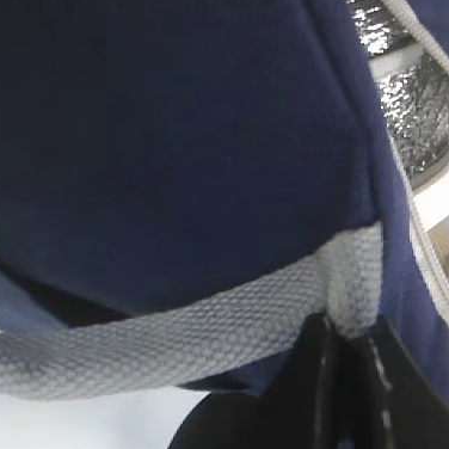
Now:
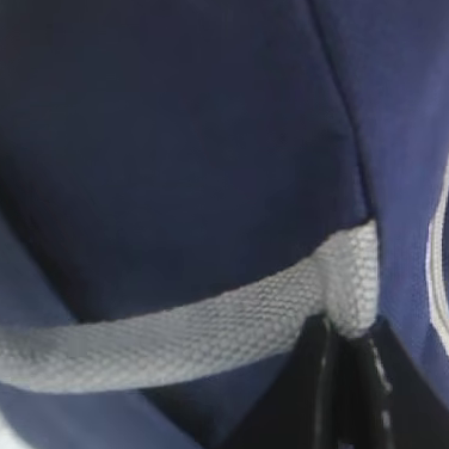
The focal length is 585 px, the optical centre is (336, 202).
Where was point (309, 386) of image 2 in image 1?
on the gripper
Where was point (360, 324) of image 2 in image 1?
moved
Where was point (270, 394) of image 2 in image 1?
on the gripper
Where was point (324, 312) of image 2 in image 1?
moved
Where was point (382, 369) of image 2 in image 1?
on the gripper
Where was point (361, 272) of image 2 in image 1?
moved
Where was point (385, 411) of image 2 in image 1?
on the gripper
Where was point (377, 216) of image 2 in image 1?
moved
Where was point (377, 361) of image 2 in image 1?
on the gripper
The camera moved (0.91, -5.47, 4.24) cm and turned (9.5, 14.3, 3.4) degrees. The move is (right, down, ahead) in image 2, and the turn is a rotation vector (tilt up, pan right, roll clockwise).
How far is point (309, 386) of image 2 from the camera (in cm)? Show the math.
Match in image 1: it moves with the camera, so can't triangulate
Depth by eye ≈ 8.8 cm
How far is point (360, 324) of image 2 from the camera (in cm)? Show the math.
Match in image 1: it moved, so can't triangulate
Depth by eye ≈ 10.7 cm
